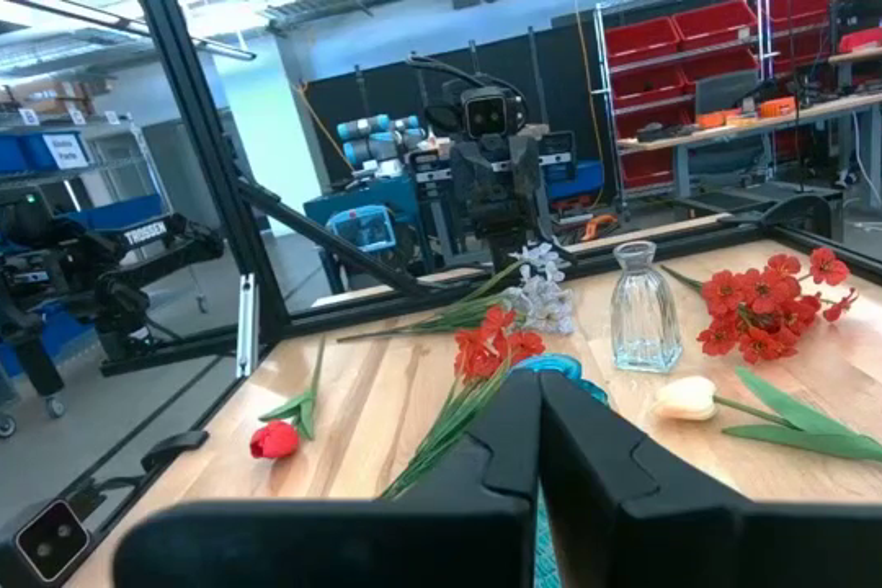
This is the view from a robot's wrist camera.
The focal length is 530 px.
Query: If a bug swapped left and right in a detector, which object would it wrongly call the right one, the broad green leaf near (855, 446) or the red flower near (275, 441)?
Result: The red flower
Query: Rotate the picture 90 degrees anticlockwise: which edge, top or bottom, is the red flower near (275, 441) now closer to?
Result: Bottom
Query: As seen from the camera, a string stretched from the broad green leaf near (855, 446) to the gripper would run in which direction, left or right?
Result: Left
